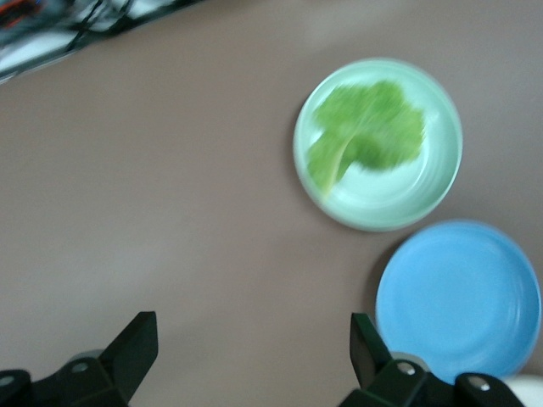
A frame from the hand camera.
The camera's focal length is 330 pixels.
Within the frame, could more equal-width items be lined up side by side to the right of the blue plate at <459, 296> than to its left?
no

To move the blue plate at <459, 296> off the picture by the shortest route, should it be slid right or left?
right

